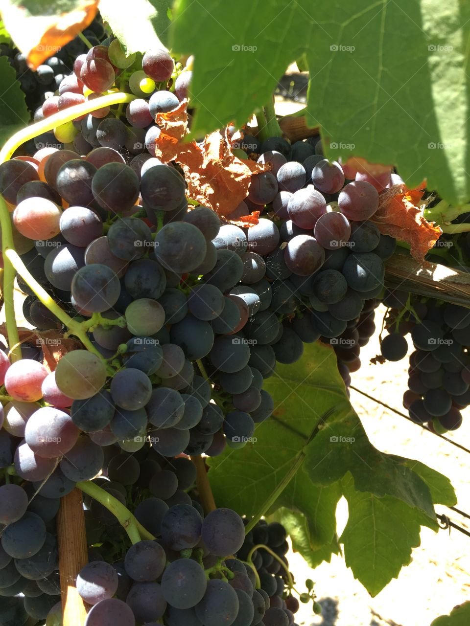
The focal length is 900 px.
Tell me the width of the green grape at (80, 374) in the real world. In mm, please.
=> 14 mm.
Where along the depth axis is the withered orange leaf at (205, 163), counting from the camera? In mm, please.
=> 296 mm.
